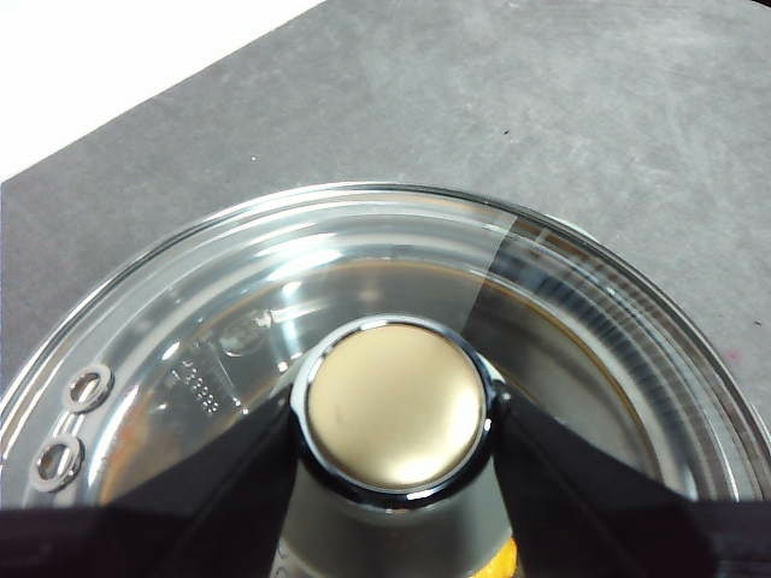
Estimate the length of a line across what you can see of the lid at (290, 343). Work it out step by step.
Actual size ≈ 21.9 cm
Endpoints: (42, 347), (704, 338)
Size in the image = √((704 - 42)² + (347 - 338)²) = 662 px
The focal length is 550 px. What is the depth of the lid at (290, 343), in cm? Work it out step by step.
Distance = focal length × actual size / size in the image = 550 × 21.9 / 662 = 18.2 cm
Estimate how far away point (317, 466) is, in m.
0.107
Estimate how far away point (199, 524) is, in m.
0.076
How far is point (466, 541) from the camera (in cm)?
12.2
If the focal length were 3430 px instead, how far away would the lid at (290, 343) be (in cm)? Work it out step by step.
Distance = focal length × actual size / size in the image = 3430 × 21.9 / 662 = 113.5 cm
